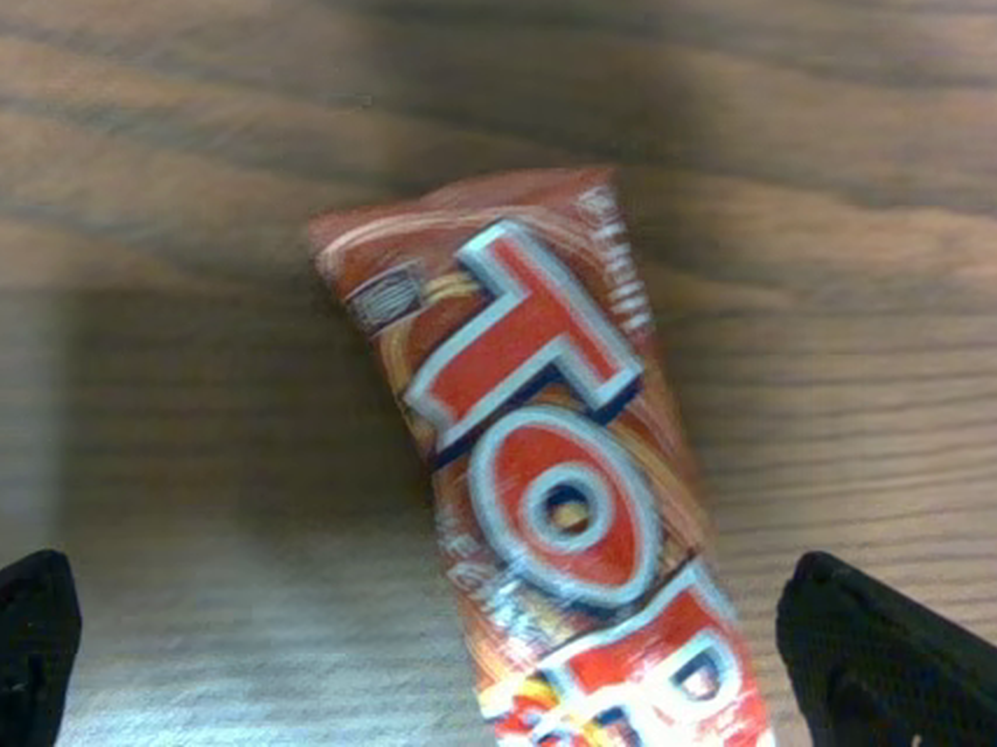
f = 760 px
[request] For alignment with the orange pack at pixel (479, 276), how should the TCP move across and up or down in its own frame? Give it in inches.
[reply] Right 0 in, then up 1 in
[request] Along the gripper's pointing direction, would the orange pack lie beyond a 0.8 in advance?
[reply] Yes
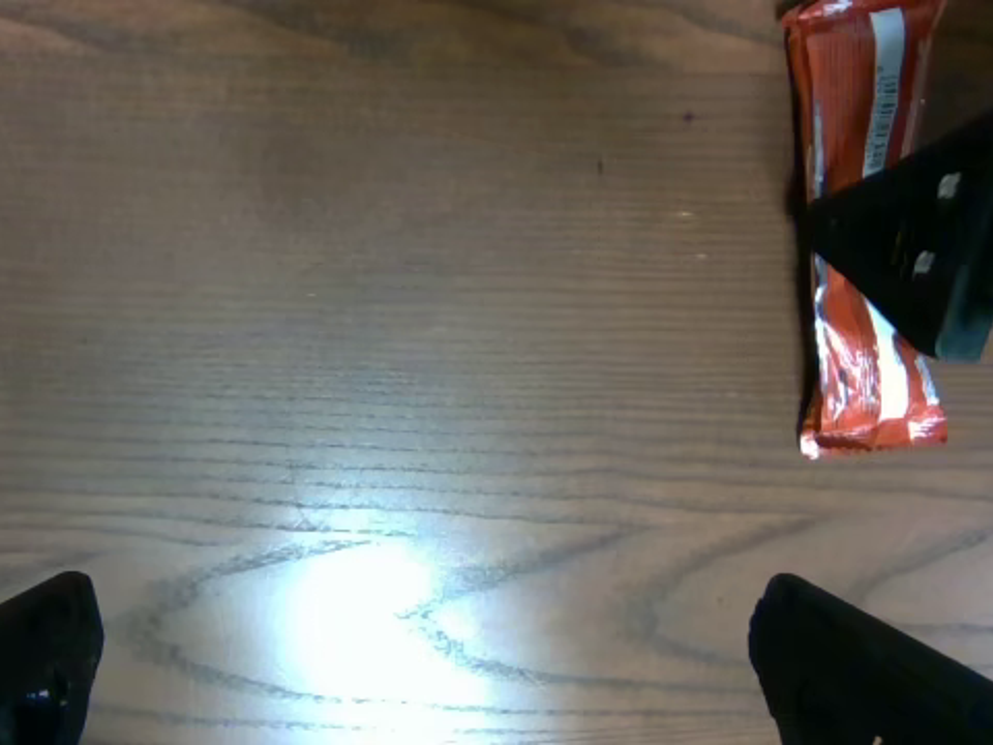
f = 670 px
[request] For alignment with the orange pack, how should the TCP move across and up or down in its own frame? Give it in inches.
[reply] Right 6 in, then up 3 in
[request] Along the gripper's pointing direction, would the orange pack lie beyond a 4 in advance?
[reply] Yes
